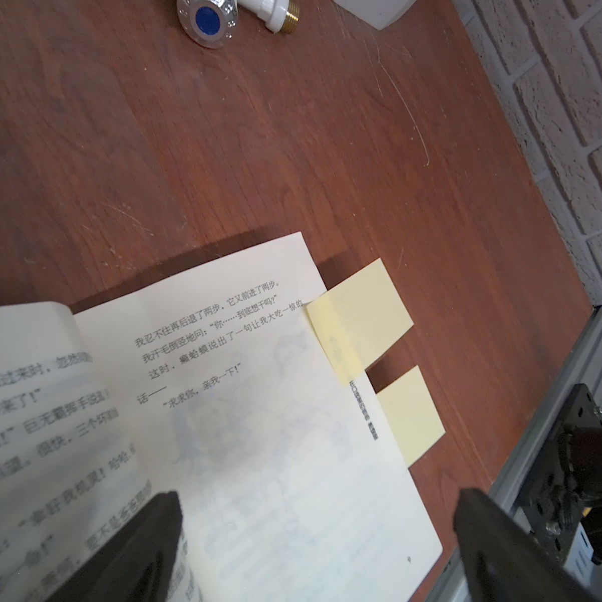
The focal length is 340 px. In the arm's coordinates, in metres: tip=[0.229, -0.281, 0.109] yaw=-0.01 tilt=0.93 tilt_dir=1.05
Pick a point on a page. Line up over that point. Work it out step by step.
Page: at (270, 444)
Going straight down, the gripper lands at: (221, 462)
Offset right in the picture ≈ 0.026 m
Offset up in the picture ≈ 0.007 m
Picture right, in the arm's axes = (cos(yaw), sin(yaw)) = (cos(-0.01), sin(-0.01)) = (1.000, -0.010)
Picture up, in the arm's axes = (-sin(yaw), cos(yaw)) = (0.010, 1.000)
Move = offset right × picture right + offset up × picture up = 0.026 × (1.000, -0.010) + 0.007 × (0.010, 1.000) = (0.026, 0.007) m
Target = tip + move = (0.229, -0.281) + (0.026, 0.007) = (0.255, -0.274) m
Distance to move = √(0.026² + 0.007²) = 0.027 m
Lined up already (within 0.02 m)? 0.027 ≥ 0.02, so no
